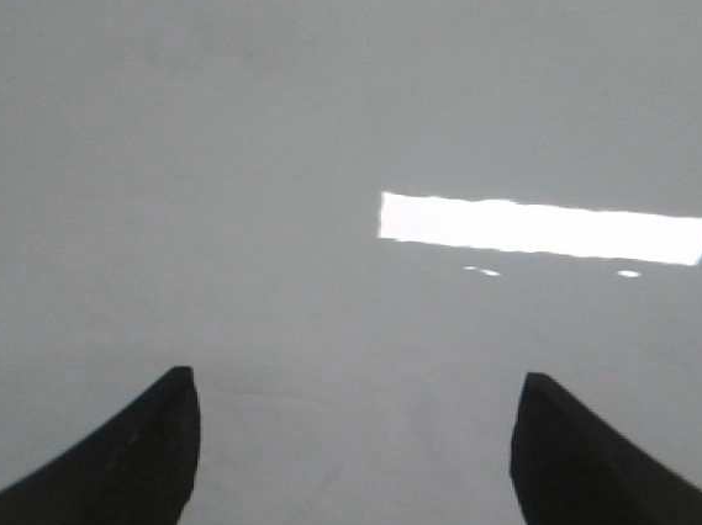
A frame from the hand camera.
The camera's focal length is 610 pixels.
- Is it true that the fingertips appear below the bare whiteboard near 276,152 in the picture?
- yes
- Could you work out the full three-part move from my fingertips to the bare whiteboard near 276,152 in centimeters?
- 2.6 cm left / 2.8 cm up / 10.1 cm forward
